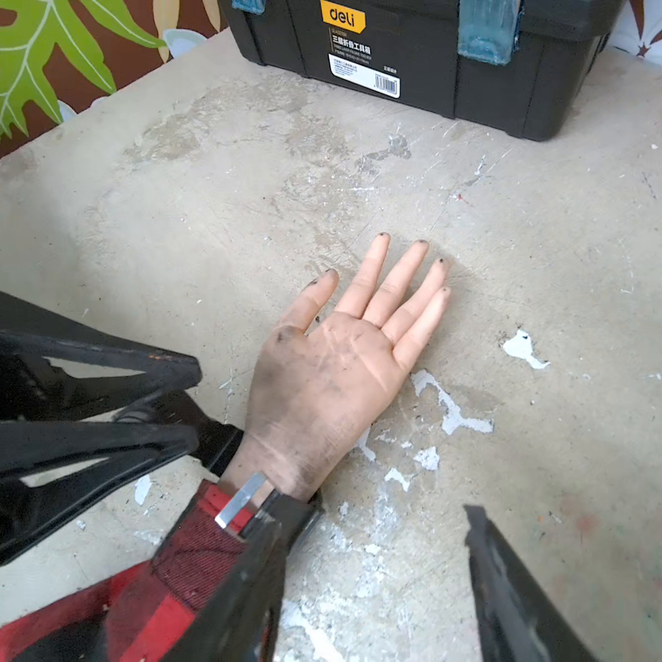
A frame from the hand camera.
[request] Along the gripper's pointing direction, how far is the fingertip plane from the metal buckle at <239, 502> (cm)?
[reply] 6.3 centimeters
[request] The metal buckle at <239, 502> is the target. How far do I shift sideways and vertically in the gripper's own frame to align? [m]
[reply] 0.066 meters left; 0.062 meters down
